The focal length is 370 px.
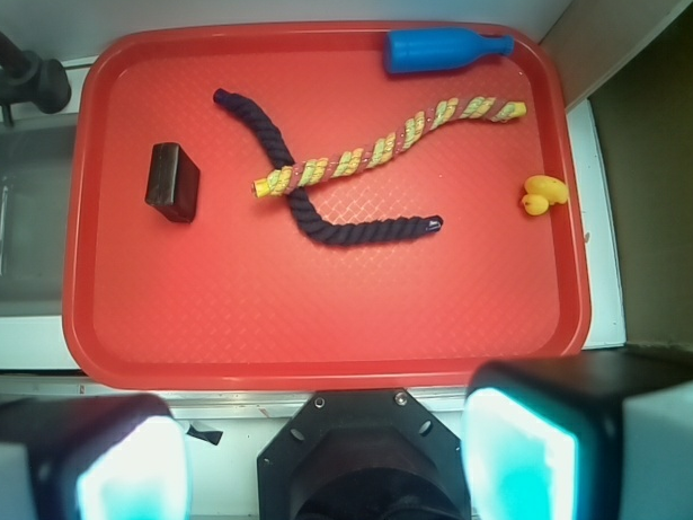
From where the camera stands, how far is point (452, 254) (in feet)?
1.00

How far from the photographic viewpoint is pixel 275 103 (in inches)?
12.21

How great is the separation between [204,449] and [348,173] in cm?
24.2

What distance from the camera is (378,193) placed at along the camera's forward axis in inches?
12.04

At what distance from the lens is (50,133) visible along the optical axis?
29.5 cm

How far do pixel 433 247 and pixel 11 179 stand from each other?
364mm

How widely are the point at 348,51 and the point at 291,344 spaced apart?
25.5 centimetres

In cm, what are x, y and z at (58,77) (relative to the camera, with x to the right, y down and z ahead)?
(-24.6, -15.7, 28.7)

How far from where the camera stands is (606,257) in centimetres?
32.0

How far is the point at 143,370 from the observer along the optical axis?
0.27 meters

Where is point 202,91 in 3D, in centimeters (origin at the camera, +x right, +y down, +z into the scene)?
(-12.2, -14.3, 30.7)

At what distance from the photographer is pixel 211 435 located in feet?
0.90

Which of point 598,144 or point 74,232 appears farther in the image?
point 598,144

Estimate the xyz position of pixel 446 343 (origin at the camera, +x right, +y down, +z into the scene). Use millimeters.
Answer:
(79, 65, 293)

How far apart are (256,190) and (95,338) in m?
0.17

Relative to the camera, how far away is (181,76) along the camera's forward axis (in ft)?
1.01

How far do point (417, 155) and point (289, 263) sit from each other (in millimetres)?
139

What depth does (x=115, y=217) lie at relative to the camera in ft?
0.94
